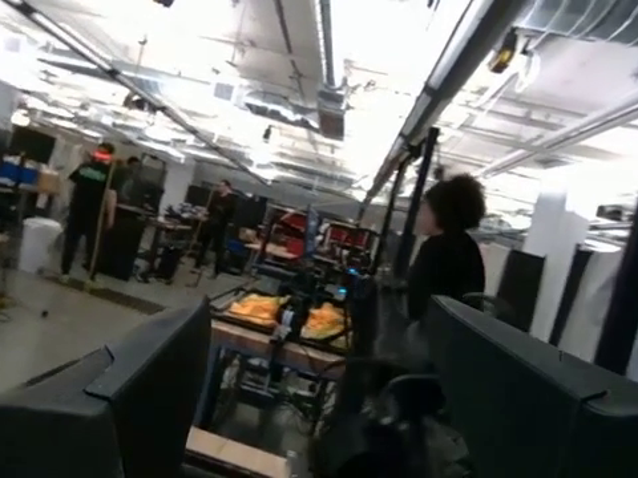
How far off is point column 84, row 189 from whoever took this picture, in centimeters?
513.4 centimeters
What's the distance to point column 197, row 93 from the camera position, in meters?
5.669 meters
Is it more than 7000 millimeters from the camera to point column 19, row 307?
no
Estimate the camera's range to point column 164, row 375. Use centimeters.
7.0 centimeters
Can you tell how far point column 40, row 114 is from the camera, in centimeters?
526.5 centimeters
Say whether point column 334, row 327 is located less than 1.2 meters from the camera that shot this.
no
